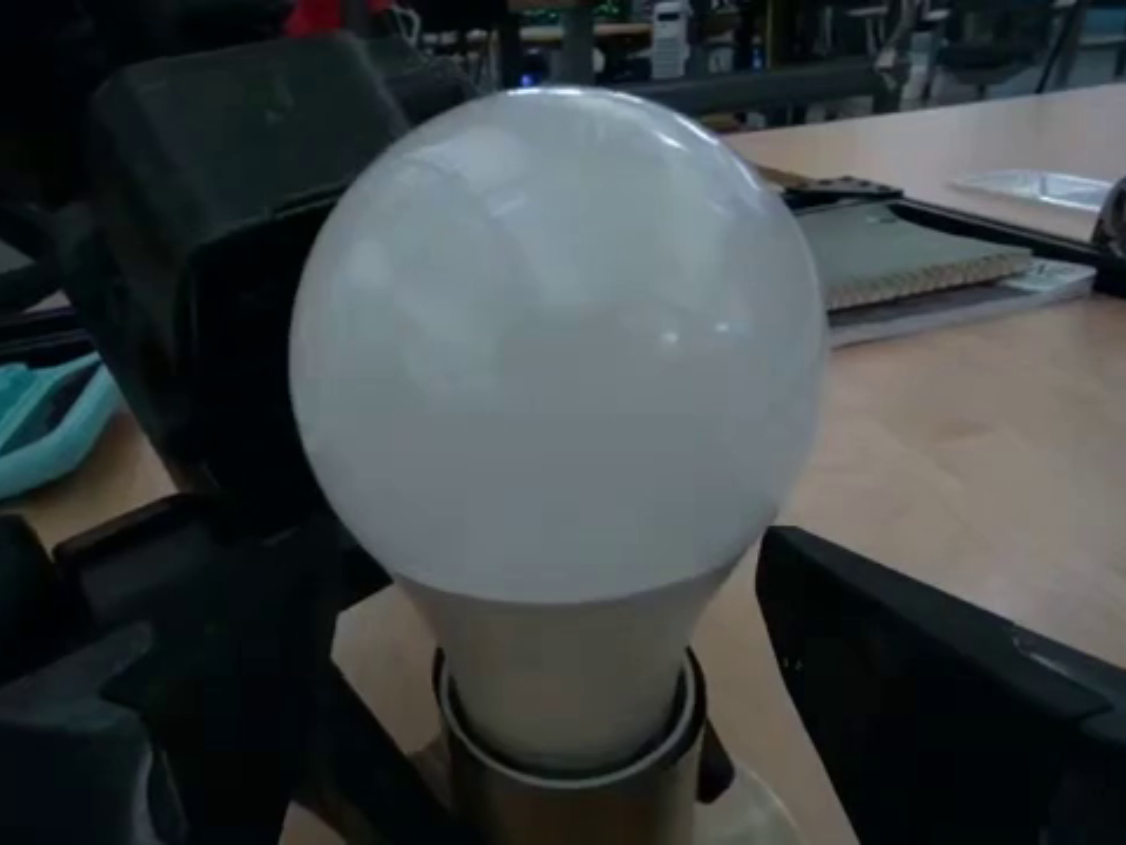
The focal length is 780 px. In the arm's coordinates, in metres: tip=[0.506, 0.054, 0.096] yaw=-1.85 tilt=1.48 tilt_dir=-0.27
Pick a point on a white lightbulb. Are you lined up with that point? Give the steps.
White lightbulb: pixel (564, 374)
Spot straight below the gripper: (546, 559)
Gap right in the picture ≈ 0.002 m
Gap up in the picture ≈ -0.025 m, ignoring height (the point only appears above the landing spot because of the viewpoint)
Picture right, in the arm's axes = (cos(yaw), sin(yaw)) = (cos(-1.85), sin(-1.85)) = (-0.276, -0.961)
Picture up, in the arm's axes = (-sin(yaw), cos(yaw)) = (0.961, -0.276)
Move = gap right · picture right + gap up · picture up = 0.002 · (-0.276, -0.961) + (-0.025) · (0.961, -0.276) = (-0.025, 0.005) m
Target = tip + move = (0.506, 0.054) + (-0.025, 0.005) = (0.481, 0.059) m
Length of the move = √((-0.025)² + 0.005²) = 0.025 m
Lined up (within 0.02 m)? 0.025 ≥ 0.02, so no
